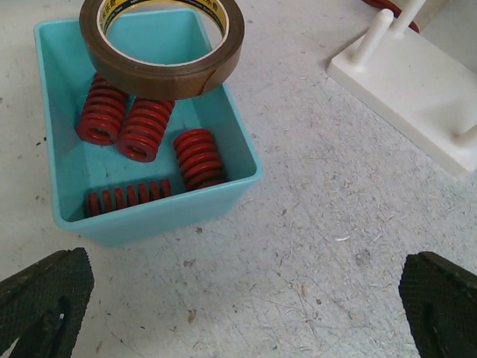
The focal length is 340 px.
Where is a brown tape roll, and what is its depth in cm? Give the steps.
Pixel: (160, 82)
Endpoints: (80, 16), (239, 50)
Apparent span = sqrt((239 - 80)**2 + (50 - 16)**2) = 163 px
Physical span ~ 9.7 cm
Distance = focal length * physical span / apparent span = 340 * 9.7 / 163 = 20.2 cm
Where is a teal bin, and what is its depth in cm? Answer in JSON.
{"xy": [167, 37], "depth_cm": 25.9}
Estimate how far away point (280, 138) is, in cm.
29.3
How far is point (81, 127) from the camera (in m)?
0.237
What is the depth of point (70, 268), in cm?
9.3
